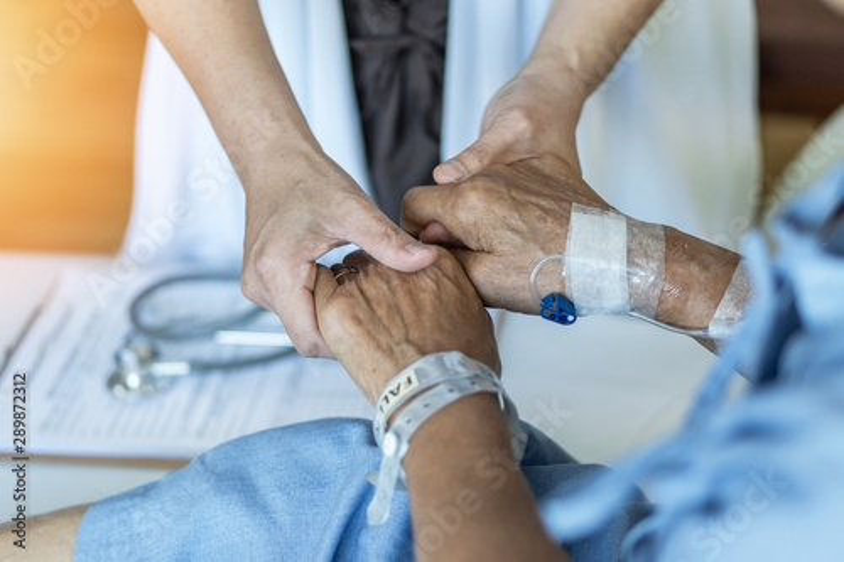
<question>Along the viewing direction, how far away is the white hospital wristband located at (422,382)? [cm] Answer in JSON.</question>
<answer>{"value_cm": 82}</answer>
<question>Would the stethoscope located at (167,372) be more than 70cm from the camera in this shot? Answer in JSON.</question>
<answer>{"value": true}</answer>
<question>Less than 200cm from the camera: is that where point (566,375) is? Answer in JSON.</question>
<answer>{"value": true}</answer>
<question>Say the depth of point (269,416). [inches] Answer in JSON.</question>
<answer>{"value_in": 46}</answer>
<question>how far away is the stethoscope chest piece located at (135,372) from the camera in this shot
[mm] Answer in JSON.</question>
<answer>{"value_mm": 1211}</answer>
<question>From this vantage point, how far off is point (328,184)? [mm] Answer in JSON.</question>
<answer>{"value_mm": 987}</answer>
